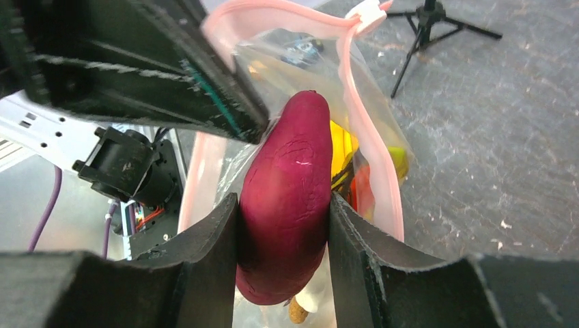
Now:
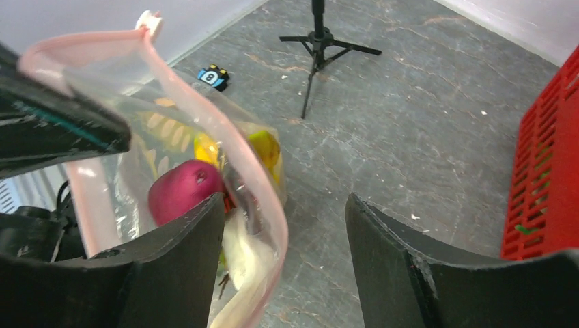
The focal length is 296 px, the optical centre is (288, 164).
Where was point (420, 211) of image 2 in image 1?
[513, 220]
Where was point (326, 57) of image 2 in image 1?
[432, 38]
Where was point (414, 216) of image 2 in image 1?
[504, 224]
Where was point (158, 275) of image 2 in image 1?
on the gripper
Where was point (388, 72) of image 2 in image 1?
[506, 60]
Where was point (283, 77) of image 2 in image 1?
[379, 55]
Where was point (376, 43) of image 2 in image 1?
[497, 26]
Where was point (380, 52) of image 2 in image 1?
[500, 37]
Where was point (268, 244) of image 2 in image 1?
moved
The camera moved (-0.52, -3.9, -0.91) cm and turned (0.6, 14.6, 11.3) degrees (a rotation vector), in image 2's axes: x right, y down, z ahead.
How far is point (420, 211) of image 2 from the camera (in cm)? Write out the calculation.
Match in image 1: (513, 220)
Lens distortion: small
With the camera's turn undone = (513, 220) rotated by (-0.6, -14.6, -11.3) degrees = (418, 183)
Disparity in y = 183 - 211 = -28 px
Pixels from centre = 183 - 164 = 19 px
Depth = (focal length × move down - pixels from centre × move ahead) / disparity = (296 × (-3.9) - 19 × (-0.91)) / (-28) = (-1154.4 - (-17.29)) / (-28) = -1137.11 / (-28) = 40.6 cm
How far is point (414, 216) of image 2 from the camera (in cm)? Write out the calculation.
Match in image 1: (504, 224)
Lens distortion: small
With the camera's turn undone = (504, 224) rotated by (-0.6, -14.6, -11.3) degrees = (412, 188)
Disparity in y = 188 - 216 = -28 px
Pixels from centre = 188 - 164 = 24 px
Depth = (focal length × move down - pixels from centre × move ahead) / disparity = (296 × (-3.9) - 24 × (-0.91)) / (-28) = (-1154.4 - (-21.84)) / (-28) = -1132.56 / (-28) = 40.4 cm
